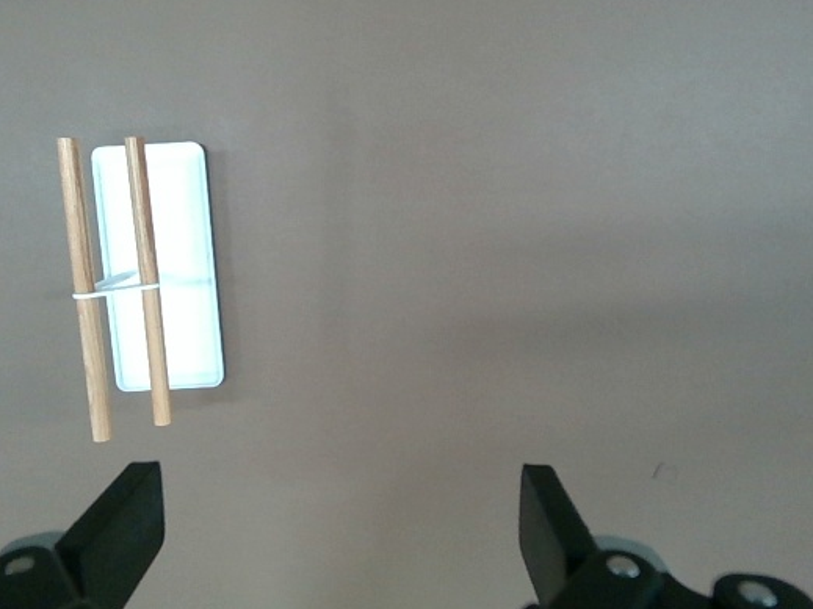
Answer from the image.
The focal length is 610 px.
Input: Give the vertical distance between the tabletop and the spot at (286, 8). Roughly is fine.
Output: approximately 0.00 metres
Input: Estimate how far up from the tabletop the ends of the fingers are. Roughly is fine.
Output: approximately 0.44 metres
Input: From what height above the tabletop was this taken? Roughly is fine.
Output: approximately 0.60 metres
